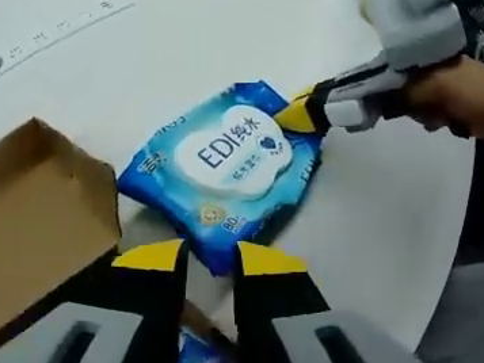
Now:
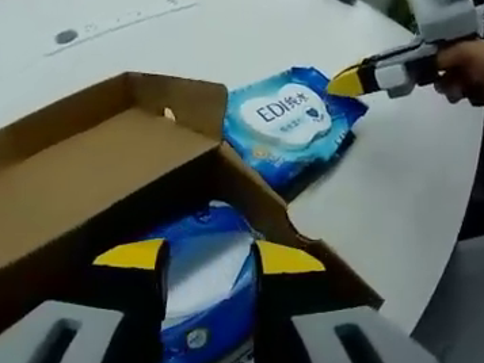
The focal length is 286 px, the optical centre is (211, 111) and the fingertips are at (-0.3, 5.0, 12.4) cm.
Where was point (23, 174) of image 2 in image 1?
out of view
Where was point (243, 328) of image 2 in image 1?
out of view
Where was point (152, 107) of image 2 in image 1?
[66, 163]
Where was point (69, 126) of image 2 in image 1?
out of view
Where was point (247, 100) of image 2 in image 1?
[183, 140]
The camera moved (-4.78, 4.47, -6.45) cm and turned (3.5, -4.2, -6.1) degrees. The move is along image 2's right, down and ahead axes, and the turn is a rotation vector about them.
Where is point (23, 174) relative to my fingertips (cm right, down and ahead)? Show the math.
Same point in image 1: out of view, so can't triangulate
Depth by eye ~ 21.6 cm
Right of the camera ~ -17.1 cm
Down from the camera ~ 5.7 cm
Offset = (right, down, depth) - fingertips = (-17.1, 5.7, 21.6) - (-0.3, 5.0, 12.4) = (-16.8, 0.7, 9.2) cm
Between the fingers? no
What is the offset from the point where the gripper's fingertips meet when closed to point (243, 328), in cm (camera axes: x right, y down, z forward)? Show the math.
Same point in image 1: out of view, so can't triangulate
Depth by eye ~ 14.5 cm
Right of the camera ~ 2.1 cm
Down from the camera ~ 14.0 cm
Offset = (right, down, depth) - fingertips = (2.1, 14.0, 14.5) - (-0.3, 5.0, 12.4) = (2.4, 9.0, 2.1) cm
Between the fingers? no
